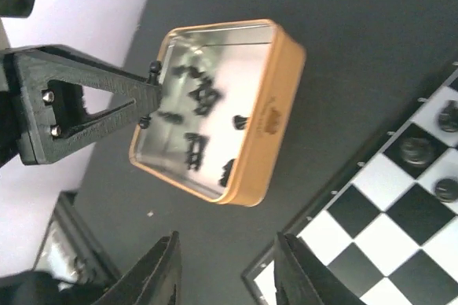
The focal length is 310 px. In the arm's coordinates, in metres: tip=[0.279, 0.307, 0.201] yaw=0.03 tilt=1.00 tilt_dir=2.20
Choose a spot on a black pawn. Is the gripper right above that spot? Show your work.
Black pawn: pixel (452, 118)
Spot straight below the gripper: (388, 245)
Offset right in the picture ≈ 0.054 m
Offset up in the picture ≈ 0.080 m
Picture right, in the arm's axes = (cos(yaw), sin(yaw)) = (cos(0.03), sin(0.03)) = (1.000, 0.030)
Picture up, in the arm's axes = (-sin(yaw), cos(yaw)) = (-0.030, 1.000)
Move = offset right × picture right + offset up × picture up = 0.054 × (1.000, 0.030) + 0.080 × (-0.030, 1.000) = (0.052, 0.082) m
Target = tip + move = (0.279, 0.307) + (0.052, 0.082) = (0.331, 0.389) m
Distance to move = √(0.052² + 0.082²) = 0.097 m
Lined up (within 0.02 m)? 0.097 ≥ 0.02, so no
